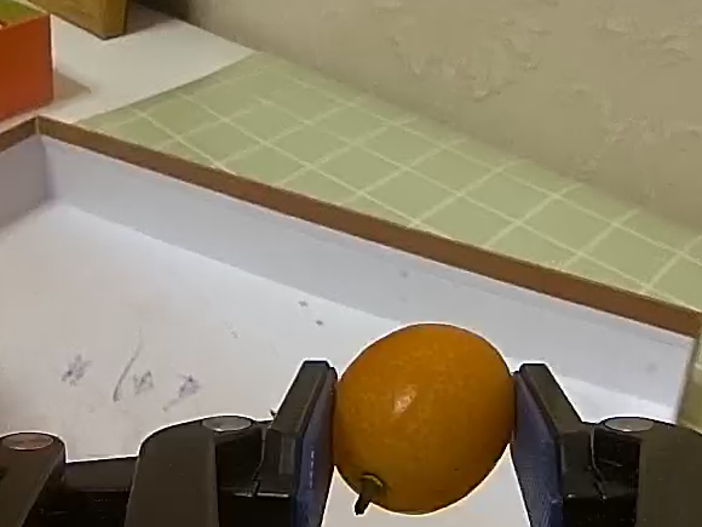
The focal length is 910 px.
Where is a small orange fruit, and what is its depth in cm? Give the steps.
Pixel: (423, 410)
Edge pixels: (423, 325), (423, 513)
Apparent span = 513 - 325 = 188 px
Real span ~ 2.9 cm
Distance from the camera = focal length * real span / apparent span = 910 * 2.9 / 188 = 14.0 cm
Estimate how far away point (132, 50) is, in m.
0.648
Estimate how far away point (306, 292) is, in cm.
39.0
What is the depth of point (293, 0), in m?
0.654
